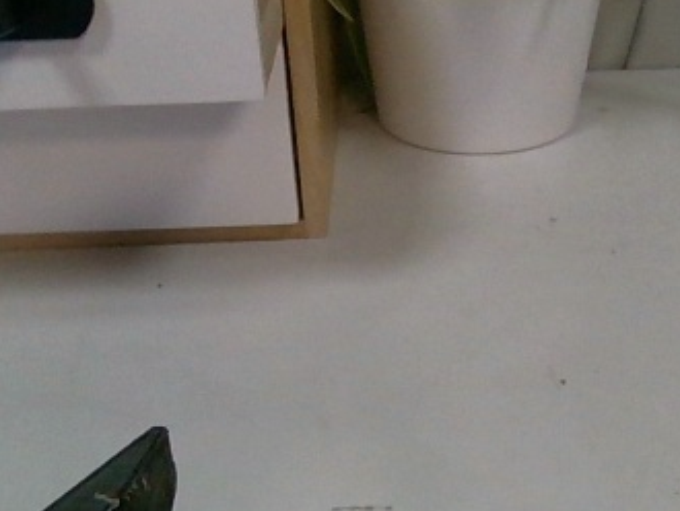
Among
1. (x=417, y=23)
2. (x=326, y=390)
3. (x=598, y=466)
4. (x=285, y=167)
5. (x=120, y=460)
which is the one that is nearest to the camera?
(x=120, y=460)

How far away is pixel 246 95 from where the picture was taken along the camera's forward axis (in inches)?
11.79

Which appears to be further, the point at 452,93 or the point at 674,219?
the point at 452,93

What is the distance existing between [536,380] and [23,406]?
210 millimetres

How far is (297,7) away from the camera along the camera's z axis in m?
0.38

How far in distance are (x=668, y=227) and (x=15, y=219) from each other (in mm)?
346

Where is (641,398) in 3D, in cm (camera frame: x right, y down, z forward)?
(12.2, 5.8, 31.9)

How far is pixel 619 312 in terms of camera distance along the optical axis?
0.37 m

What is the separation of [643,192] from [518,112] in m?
0.10

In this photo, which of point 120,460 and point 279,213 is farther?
point 279,213

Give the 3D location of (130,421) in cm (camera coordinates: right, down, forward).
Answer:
(-8.2, 6.6, 33.3)

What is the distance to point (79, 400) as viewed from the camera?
0.35 metres

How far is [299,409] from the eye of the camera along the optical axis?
1.083 feet

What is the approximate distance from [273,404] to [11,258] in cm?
19.3

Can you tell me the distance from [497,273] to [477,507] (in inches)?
6.06

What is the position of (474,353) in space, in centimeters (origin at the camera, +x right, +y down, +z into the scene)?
(5.9, 4.3, 35.3)

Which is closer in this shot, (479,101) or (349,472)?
(349,472)

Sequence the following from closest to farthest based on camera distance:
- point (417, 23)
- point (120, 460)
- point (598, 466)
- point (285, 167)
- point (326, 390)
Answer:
point (120, 460) → point (598, 466) → point (326, 390) → point (285, 167) → point (417, 23)

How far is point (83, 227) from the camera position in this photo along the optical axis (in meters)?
0.44

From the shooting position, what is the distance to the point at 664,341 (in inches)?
13.77

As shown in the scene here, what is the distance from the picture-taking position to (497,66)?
19.21 inches

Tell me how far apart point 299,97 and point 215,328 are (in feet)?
0.39

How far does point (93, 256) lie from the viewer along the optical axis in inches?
17.51
